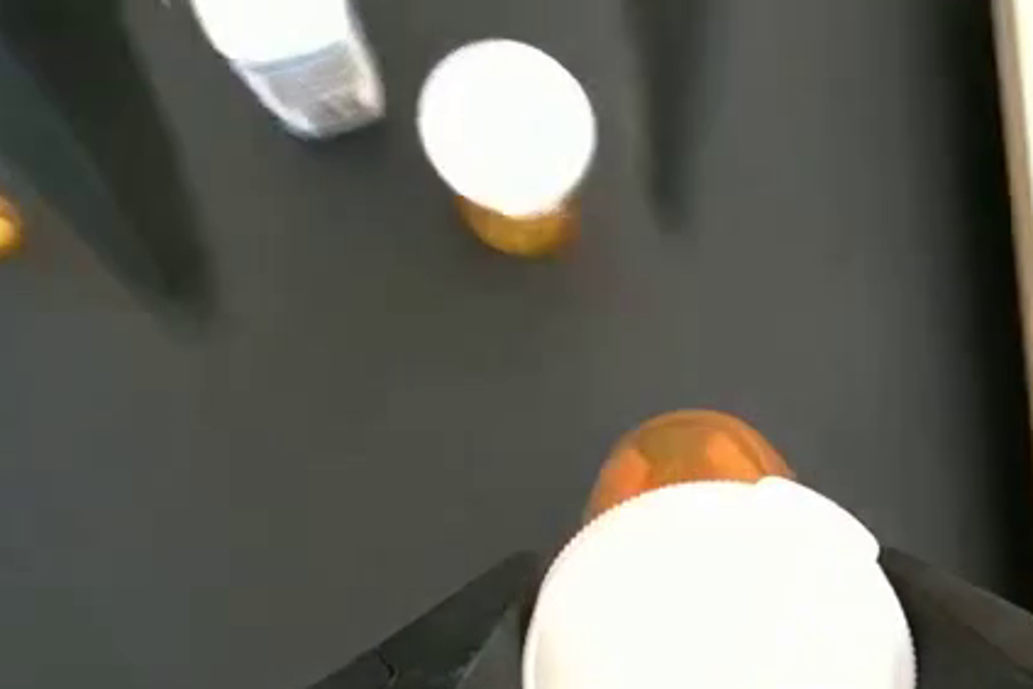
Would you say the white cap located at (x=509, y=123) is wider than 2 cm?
yes

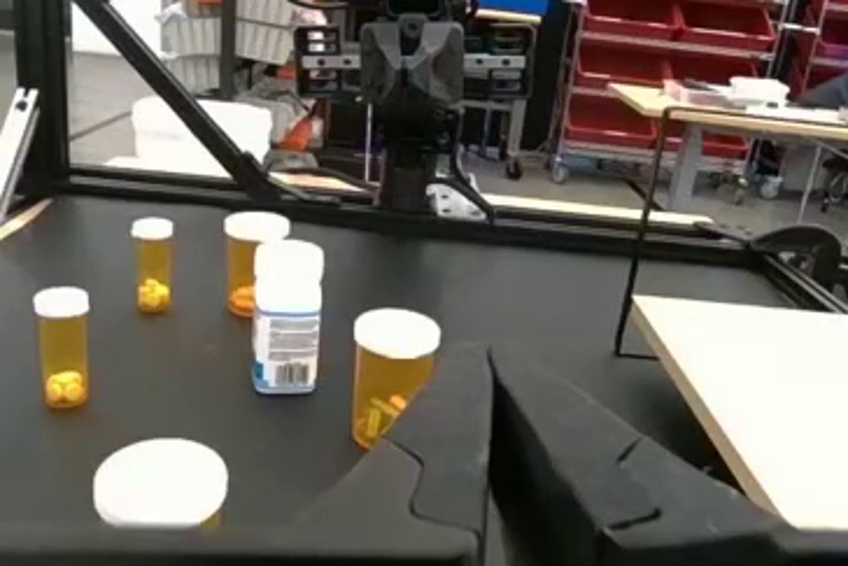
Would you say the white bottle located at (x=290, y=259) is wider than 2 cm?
yes

